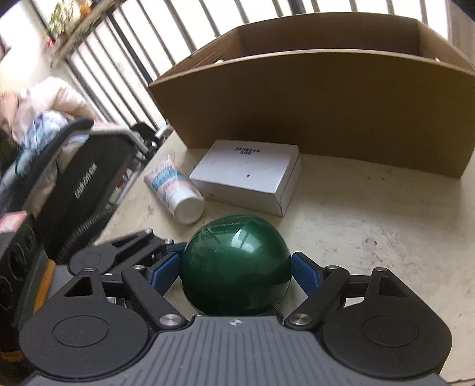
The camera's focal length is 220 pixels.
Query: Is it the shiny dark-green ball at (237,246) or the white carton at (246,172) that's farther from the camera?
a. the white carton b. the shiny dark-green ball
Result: a
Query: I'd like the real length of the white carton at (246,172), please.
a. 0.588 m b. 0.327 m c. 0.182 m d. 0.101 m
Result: d
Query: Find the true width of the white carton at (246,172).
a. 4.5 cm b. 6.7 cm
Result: b
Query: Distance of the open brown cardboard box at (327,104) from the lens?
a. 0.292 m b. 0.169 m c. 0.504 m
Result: b
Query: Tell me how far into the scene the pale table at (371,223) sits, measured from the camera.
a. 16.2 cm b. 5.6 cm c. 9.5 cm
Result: a
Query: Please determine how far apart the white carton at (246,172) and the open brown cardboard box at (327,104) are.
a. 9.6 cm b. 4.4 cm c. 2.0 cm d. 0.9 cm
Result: a
